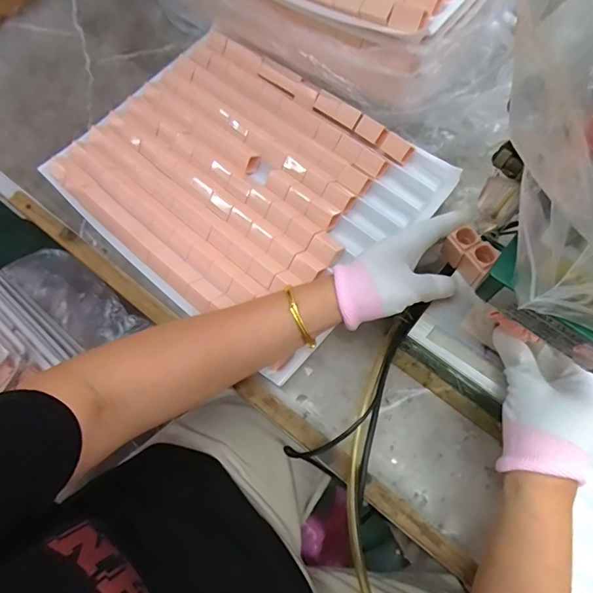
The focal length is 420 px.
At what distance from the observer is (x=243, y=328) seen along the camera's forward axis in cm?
34.7

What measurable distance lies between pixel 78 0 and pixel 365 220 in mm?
557

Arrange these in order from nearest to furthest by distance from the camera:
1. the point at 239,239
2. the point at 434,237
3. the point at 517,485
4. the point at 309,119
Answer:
the point at 517,485
the point at 434,237
the point at 239,239
the point at 309,119

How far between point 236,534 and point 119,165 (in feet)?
1.370

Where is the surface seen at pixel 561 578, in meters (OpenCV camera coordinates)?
(0.172, 0.183, 0.274)

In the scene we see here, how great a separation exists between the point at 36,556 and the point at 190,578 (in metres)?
0.184

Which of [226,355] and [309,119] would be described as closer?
[226,355]

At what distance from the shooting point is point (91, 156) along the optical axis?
0.510m

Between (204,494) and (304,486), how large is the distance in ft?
0.566

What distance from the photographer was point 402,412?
402mm

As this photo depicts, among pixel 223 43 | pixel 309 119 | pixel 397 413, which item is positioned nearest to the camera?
pixel 397 413

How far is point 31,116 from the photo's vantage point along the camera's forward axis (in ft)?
1.842

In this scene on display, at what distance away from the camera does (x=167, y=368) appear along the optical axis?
1.074ft

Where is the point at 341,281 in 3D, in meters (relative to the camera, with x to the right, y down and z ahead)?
(0.037, -0.013, 0.349)

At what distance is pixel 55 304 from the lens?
2.248 feet

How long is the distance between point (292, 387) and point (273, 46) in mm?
384

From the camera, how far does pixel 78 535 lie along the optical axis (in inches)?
9.83

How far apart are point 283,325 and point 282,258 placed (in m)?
0.109

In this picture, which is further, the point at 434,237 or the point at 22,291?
the point at 22,291

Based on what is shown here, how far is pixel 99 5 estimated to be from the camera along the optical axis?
0.641 m

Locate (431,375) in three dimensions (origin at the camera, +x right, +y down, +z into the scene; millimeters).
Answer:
(132, 77, 414)

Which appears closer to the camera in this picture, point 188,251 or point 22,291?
point 188,251

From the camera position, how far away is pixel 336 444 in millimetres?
372
